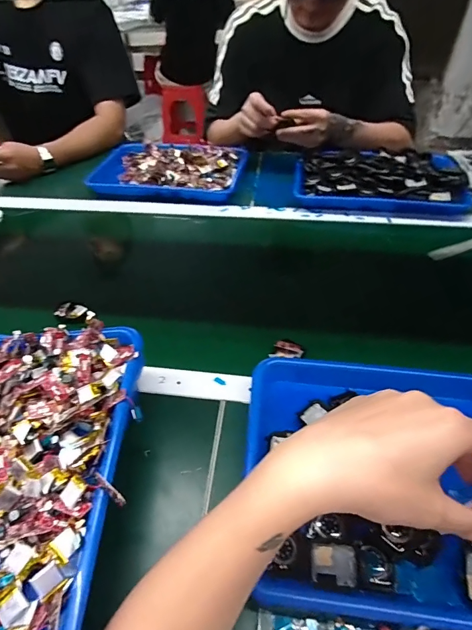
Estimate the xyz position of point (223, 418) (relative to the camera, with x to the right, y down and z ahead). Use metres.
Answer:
(-0.015, 0.122, 0.440)

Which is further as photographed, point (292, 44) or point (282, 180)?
point (292, 44)

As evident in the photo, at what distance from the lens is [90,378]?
1.225 ft

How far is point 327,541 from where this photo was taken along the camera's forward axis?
12.56 inches

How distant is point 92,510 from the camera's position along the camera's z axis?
0.270 meters

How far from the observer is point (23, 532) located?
262mm

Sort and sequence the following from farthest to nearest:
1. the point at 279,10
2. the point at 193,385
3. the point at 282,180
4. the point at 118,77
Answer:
1. the point at 118,77
2. the point at 279,10
3. the point at 282,180
4. the point at 193,385

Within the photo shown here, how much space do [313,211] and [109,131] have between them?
0.610 metres

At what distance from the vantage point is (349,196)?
76.7cm

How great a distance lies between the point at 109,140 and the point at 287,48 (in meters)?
0.491

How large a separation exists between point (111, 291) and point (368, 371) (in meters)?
1.282

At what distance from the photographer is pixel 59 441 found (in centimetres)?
33.7

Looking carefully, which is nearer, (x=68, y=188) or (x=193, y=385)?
(x=193, y=385)

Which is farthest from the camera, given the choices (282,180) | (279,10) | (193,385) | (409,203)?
(279,10)

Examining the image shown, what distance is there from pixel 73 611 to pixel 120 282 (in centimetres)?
140.0

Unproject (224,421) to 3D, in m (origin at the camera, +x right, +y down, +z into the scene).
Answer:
(-0.014, 0.125, 0.436)

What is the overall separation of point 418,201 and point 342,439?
25.60 inches

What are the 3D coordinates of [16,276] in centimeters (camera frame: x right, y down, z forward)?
(-78.8, -13.4, 135.4)

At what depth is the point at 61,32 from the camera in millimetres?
1012

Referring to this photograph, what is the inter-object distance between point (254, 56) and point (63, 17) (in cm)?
46.3

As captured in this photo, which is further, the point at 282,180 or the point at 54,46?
the point at 54,46

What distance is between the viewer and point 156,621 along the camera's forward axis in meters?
0.204

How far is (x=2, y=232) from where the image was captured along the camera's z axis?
127.2 centimetres
